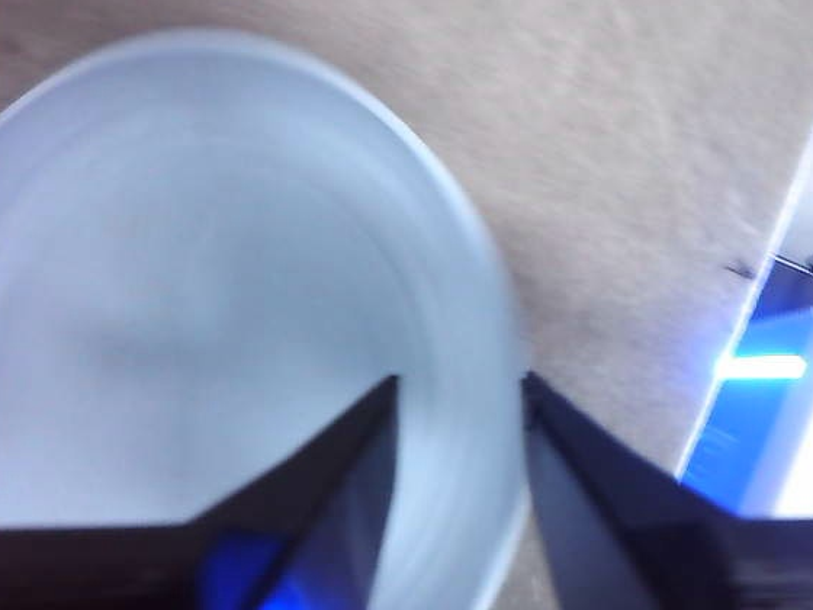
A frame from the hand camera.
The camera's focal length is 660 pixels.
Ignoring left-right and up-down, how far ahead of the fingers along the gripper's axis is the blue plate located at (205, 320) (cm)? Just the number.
8.4
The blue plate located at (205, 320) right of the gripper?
no
